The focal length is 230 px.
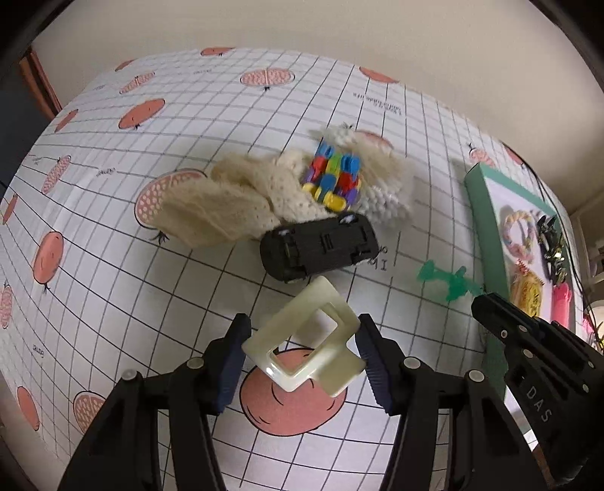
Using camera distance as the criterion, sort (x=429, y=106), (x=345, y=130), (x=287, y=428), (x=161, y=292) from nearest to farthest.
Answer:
(x=287, y=428) → (x=161, y=292) → (x=345, y=130) → (x=429, y=106)

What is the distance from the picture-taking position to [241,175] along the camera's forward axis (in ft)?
0.409

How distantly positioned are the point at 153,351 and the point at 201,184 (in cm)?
11.8

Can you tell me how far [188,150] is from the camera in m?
0.188

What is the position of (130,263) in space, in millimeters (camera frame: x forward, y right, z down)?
(149, -135, 4)

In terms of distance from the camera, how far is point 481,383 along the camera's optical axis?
5.5cm

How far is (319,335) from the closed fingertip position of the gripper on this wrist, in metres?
0.025

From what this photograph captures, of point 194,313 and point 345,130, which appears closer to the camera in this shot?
point 194,313

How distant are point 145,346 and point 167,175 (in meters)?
0.147

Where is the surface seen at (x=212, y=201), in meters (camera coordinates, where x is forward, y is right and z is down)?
(0.110, -0.045, -0.029)

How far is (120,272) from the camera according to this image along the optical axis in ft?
0.476

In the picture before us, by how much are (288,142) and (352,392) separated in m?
0.213

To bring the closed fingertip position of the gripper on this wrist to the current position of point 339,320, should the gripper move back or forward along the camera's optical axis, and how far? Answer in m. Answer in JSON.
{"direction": "back", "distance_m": 0.025}

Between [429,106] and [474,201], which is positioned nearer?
[474,201]

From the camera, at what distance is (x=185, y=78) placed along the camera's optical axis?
0.781 feet

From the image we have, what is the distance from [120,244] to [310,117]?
221mm

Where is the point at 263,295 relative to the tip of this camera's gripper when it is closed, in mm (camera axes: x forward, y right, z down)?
(21, -24, -10)

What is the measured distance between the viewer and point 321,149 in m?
0.141

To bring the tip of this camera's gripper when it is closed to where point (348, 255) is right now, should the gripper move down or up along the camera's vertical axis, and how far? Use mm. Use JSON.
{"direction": "up", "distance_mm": 37}

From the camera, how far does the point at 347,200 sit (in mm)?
141

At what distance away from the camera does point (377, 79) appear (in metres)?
0.262

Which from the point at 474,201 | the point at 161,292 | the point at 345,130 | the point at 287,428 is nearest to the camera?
the point at 287,428

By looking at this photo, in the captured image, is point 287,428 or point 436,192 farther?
point 436,192

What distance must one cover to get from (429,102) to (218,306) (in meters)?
0.399

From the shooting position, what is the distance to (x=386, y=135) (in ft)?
0.708

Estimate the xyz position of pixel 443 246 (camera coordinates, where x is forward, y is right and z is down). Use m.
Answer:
(0.177, 0.126, -0.011)

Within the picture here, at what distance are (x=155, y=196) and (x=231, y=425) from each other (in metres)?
0.190
